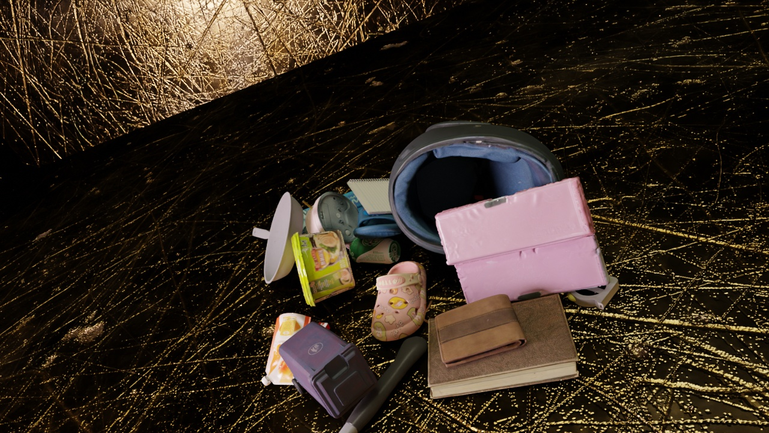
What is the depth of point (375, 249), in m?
1.09
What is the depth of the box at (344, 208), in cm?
131.5
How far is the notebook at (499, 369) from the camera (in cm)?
83.3
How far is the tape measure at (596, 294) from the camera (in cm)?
85.0
